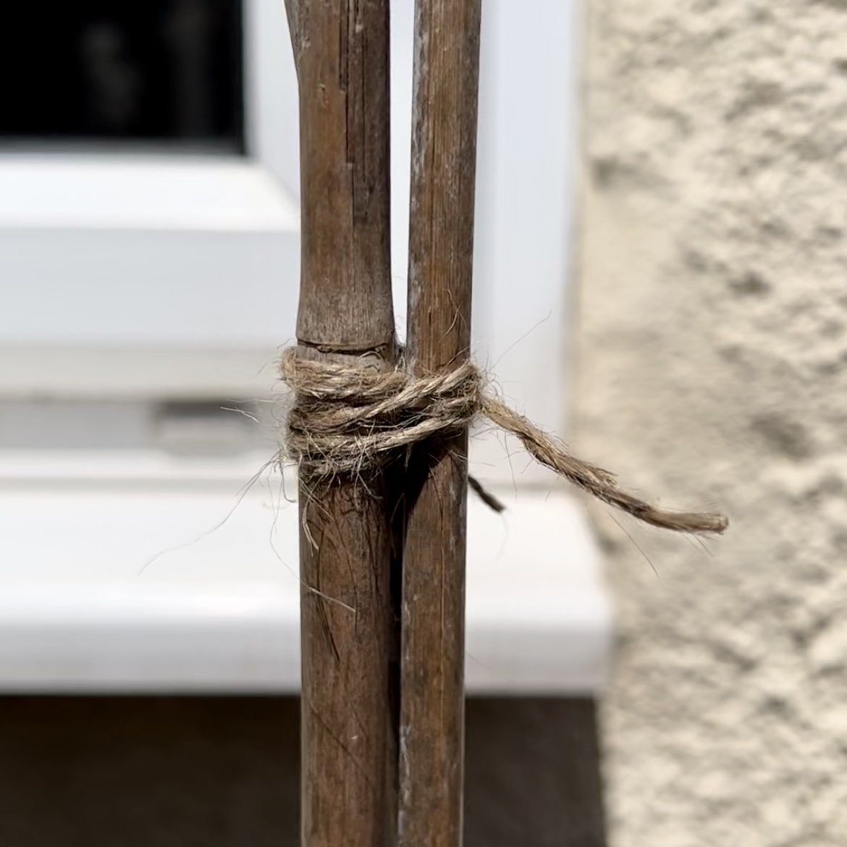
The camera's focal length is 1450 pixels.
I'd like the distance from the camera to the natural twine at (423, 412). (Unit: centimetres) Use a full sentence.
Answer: The natural twine at (423, 412) sits 20.3 centimetres from the camera.
